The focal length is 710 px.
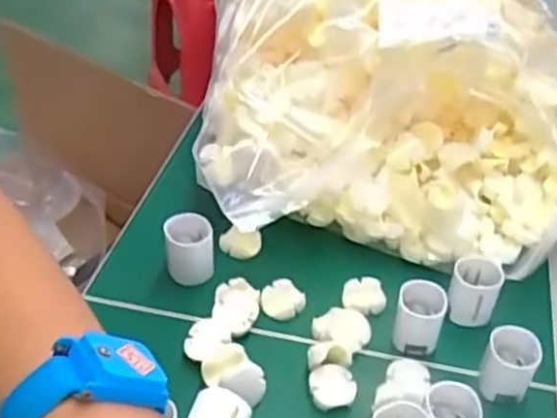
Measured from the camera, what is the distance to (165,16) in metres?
1.723

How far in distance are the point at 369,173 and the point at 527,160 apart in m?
0.132

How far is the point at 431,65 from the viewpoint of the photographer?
18.63 inches

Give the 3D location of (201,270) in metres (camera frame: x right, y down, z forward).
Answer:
(-0.049, 0.039, 0.454)

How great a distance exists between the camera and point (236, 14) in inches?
20.27

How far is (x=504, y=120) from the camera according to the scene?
52.0 cm

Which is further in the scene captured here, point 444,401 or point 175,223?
point 175,223

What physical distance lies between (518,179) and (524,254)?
0.064 meters

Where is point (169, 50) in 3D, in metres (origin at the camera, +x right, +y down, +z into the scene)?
(-0.254, -0.369, 1.751)

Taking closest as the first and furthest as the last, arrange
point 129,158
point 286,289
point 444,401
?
point 444,401 → point 286,289 → point 129,158

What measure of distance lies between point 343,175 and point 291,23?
0.338 feet

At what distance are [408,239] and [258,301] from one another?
0.369ft

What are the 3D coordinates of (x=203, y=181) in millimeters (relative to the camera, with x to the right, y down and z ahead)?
(-47, -16, 459)

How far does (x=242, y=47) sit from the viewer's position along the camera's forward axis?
1.582 ft

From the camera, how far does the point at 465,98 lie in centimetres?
51.0

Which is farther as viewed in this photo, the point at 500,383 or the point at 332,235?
the point at 332,235

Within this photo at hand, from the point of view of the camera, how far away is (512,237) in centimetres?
46.5

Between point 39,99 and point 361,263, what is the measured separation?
0.688 metres

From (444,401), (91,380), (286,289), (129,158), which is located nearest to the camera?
(91,380)

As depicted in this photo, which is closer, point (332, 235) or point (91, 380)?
point (91, 380)

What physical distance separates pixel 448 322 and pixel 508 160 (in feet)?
0.493

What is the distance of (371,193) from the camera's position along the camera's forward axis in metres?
0.470

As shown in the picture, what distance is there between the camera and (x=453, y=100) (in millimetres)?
518
